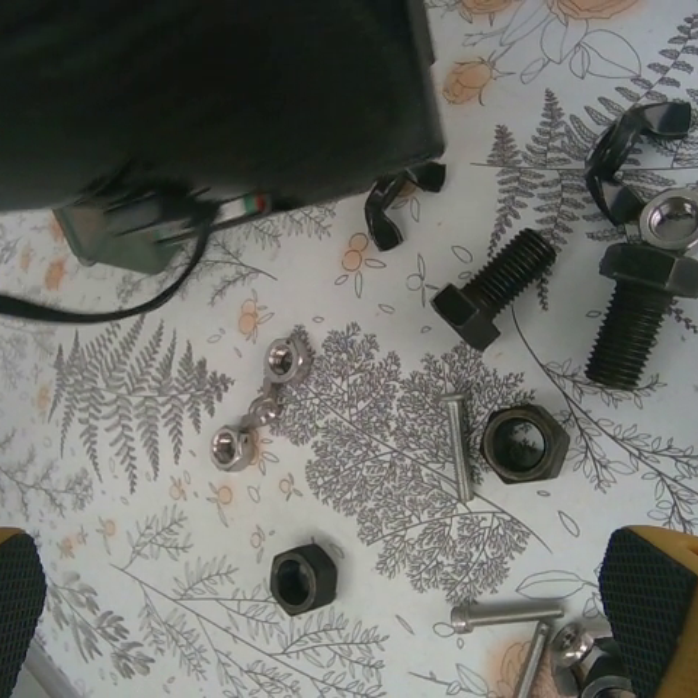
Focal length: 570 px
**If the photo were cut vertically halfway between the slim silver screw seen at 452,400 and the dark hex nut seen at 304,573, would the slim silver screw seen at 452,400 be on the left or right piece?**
right

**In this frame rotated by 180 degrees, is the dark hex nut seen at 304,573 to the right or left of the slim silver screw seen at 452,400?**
right

